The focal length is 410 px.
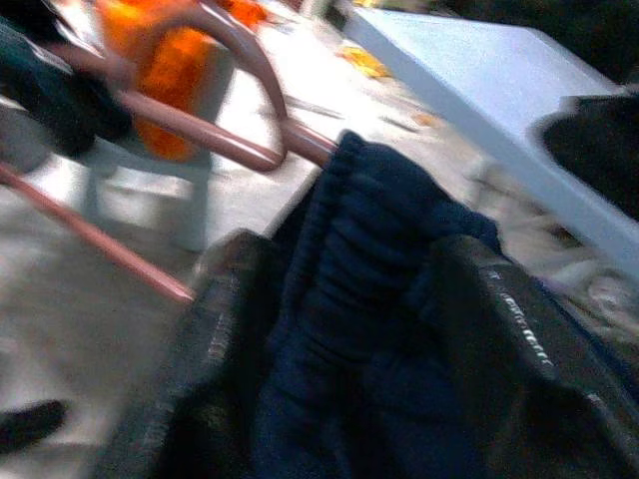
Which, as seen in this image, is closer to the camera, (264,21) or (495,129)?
(495,129)

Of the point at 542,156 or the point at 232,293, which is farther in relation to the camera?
the point at 542,156

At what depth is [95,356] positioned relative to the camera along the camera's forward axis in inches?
33.08

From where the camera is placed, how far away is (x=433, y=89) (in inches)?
22.64

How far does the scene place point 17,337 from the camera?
81.6cm

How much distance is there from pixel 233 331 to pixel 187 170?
0.872 m

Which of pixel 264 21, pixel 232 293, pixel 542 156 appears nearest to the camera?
pixel 232 293

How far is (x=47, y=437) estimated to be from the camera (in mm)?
752

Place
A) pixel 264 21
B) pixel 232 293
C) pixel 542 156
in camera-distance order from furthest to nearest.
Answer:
pixel 264 21, pixel 542 156, pixel 232 293

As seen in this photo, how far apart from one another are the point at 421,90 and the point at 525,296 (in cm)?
57.7

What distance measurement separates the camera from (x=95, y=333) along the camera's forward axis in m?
0.862

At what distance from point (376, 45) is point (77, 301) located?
803 mm

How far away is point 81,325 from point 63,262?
6.32 inches

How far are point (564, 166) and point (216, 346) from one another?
55.8cm

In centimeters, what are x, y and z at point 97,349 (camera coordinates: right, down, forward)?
(-46.6, 24.0, 84.8)

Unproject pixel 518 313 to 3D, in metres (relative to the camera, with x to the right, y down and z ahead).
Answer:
(0.032, 0.013, 0.065)

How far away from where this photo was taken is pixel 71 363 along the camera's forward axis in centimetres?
82.2

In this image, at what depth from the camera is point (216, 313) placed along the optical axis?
0.211 ft

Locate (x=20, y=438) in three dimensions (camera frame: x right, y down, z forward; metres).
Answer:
(-0.527, 0.358, 0.717)

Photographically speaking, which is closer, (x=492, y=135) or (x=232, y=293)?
(x=232, y=293)

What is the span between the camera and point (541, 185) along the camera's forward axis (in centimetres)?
50.4

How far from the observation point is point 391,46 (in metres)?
0.608

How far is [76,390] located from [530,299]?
94.9 cm
